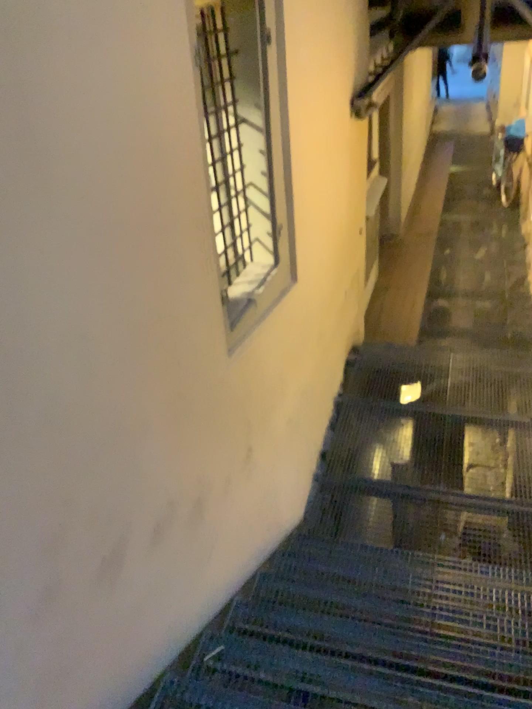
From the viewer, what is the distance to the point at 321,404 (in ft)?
15.2

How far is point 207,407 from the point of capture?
2557 mm

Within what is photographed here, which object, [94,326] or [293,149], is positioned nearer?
[94,326]

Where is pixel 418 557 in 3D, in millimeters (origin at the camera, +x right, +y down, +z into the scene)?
(865, 1183, 3312)

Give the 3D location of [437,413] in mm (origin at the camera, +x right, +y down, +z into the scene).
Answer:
(1372, 523, 4664)

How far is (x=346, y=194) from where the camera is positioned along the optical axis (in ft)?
15.5

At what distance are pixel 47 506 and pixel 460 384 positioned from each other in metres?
4.09

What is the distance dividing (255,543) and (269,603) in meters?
0.59

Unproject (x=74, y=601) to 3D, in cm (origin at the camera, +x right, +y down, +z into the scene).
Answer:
(-54, 72, 166)

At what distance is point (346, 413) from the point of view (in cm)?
481

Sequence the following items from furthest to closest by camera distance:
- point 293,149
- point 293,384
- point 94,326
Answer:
point 293,384
point 293,149
point 94,326

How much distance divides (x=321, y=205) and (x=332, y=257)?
0.52 meters

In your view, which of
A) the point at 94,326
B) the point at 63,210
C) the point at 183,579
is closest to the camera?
the point at 63,210

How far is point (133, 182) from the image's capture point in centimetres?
178

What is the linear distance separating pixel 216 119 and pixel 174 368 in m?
1.51

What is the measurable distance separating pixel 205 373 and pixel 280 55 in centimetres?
178

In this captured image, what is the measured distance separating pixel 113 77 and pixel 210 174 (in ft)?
4.95

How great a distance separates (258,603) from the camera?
267cm

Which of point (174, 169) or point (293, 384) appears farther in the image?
point (293, 384)

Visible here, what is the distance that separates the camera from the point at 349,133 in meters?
4.54

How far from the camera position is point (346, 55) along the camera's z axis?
4184 mm

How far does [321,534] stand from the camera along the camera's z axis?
3.61 metres

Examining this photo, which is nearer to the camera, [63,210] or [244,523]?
[63,210]
